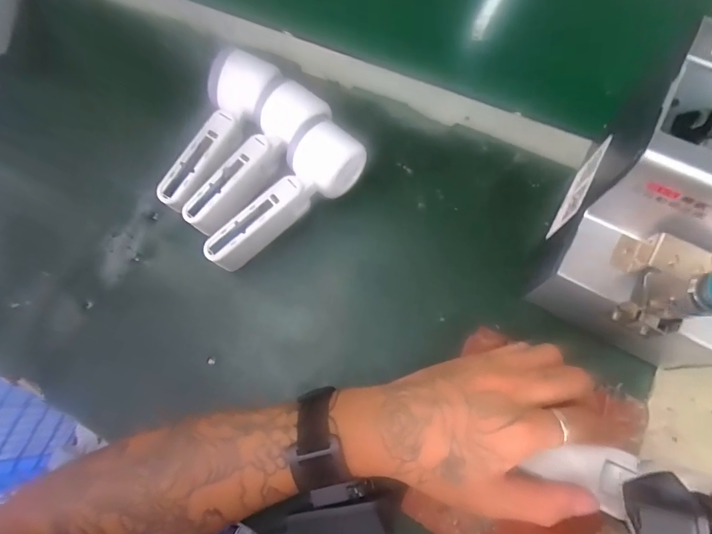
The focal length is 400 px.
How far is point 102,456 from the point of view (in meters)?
0.278

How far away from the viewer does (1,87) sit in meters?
0.485

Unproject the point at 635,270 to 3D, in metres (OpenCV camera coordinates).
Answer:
(0.189, 0.002, 0.273)

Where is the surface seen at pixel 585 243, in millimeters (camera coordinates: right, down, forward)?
(162, -17, 284)

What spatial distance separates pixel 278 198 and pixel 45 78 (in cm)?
49.2

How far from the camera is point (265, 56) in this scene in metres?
0.401

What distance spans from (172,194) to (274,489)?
0.257 meters

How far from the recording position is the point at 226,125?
37.3cm

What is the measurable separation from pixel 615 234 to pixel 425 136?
0.197 metres

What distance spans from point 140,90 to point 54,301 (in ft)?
1.972

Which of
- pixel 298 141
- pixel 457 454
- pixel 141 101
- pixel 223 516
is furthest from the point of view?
pixel 141 101

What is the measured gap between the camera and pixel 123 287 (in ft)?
1.243

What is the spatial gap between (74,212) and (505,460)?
31.24 inches

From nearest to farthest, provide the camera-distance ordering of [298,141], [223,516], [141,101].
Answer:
[223,516] < [298,141] < [141,101]

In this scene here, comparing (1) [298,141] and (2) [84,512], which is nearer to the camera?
(2) [84,512]

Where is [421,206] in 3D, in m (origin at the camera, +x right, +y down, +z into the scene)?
(0.063, -0.058, 0.386)

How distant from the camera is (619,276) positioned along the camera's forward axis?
0.902ft

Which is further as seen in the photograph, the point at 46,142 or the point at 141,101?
the point at 141,101

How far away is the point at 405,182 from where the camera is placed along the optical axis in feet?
1.285

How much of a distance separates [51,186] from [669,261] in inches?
31.66

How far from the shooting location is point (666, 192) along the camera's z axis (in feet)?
0.786

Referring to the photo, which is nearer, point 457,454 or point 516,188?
point 457,454

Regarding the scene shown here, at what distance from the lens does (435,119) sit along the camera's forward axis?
0.408m
